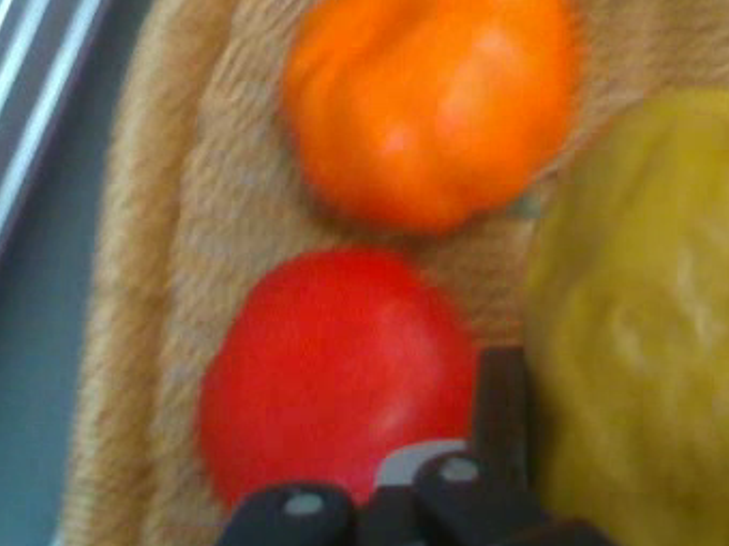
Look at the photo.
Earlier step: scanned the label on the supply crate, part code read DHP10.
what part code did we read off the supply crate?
The part code was DHP10.

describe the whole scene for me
Three rounded items lie on a tan, towel-like cloth: an orange one at the top, a smooth red one below it and a big mustard-yellow one on the right. Dark gripper parts poke in from the bottom edge, partly in front of the red item. On the left there's a grey-blue surface with shiny metallic strips in the upper corner.

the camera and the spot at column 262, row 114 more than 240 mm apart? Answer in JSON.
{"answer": true}

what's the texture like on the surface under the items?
It has a ribbed, fuzzy weave like a towel.

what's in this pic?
A blurry close-up of three rounded, produce-like items, one orange, one red and one mustard yellow, on a tan cloth with dark gripper parts at the bottom.

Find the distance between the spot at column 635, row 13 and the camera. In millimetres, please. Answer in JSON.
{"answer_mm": 349}

